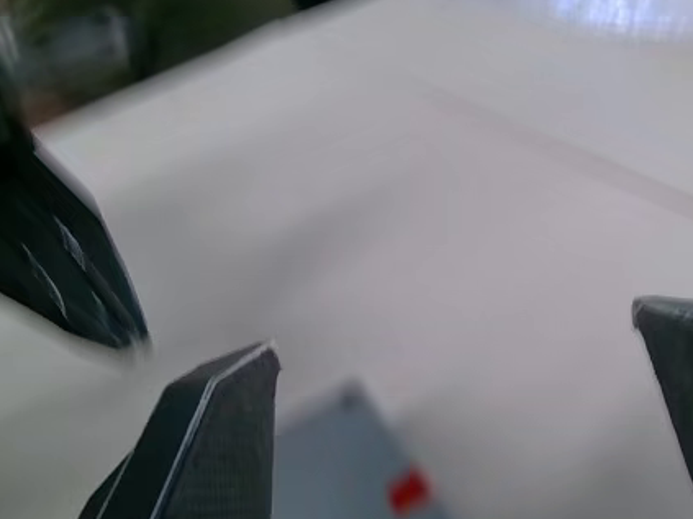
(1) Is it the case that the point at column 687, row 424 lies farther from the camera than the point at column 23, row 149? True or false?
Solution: False
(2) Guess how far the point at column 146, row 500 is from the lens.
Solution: It's 64 mm away.
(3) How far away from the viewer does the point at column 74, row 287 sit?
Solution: Somewhere near 189 mm.
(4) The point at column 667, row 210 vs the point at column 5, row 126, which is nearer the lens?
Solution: The nearer one is the point at column 5, row 126.
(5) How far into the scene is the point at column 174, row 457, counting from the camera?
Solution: Approximately 68 mm.
